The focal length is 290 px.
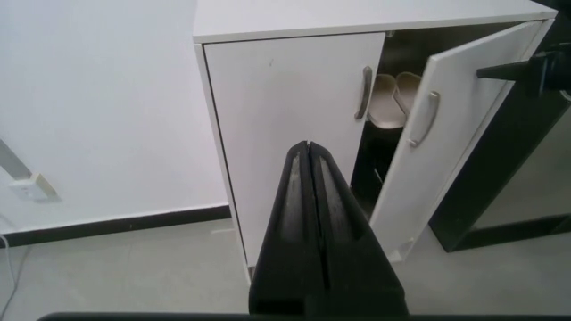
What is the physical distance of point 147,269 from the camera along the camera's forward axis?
2.957 feet

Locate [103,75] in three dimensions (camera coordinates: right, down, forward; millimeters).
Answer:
(-389, -186, 635)

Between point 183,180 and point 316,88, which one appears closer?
point 316,88

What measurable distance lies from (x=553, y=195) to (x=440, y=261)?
0.359 m

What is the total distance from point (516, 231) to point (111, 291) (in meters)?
1.265

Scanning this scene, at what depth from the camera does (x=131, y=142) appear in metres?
0.758

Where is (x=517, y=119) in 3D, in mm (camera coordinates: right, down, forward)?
(515, -92, 649)

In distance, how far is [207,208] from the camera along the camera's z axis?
0.973m

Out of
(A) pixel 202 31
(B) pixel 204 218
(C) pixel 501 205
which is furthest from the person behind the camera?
(B) pixel 204 218

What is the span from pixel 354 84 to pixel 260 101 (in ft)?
0.456

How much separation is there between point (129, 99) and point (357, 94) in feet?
1.716

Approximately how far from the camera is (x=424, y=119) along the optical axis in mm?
438

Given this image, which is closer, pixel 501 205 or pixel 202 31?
pixel 202 31

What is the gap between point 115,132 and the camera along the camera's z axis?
0.730 meters

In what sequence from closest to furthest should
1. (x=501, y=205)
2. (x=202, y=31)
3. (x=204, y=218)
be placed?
(x=202, y=31) → (x=501, y=205) → (x=204, y=218)

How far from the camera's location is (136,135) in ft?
2.451

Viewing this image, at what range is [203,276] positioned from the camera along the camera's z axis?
0.888m

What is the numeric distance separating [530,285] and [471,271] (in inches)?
6.61

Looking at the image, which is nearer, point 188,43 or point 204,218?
point 188,43

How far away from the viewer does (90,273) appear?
2.930 ft

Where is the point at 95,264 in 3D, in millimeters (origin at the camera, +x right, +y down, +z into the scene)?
(-588, 321, 911)

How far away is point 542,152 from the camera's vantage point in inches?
25.06

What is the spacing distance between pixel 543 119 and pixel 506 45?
28.3 cm
